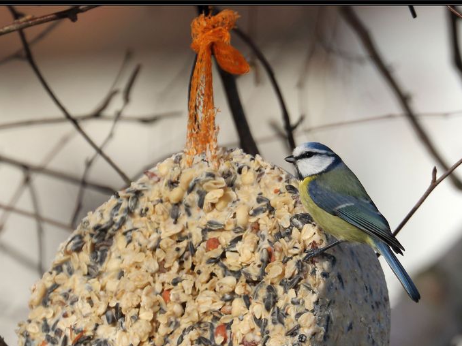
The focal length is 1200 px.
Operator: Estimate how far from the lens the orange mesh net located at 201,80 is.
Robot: 692 millimeters.
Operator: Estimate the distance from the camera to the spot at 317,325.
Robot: 630 millimeters.
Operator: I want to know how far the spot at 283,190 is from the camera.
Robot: 673 millimeters.
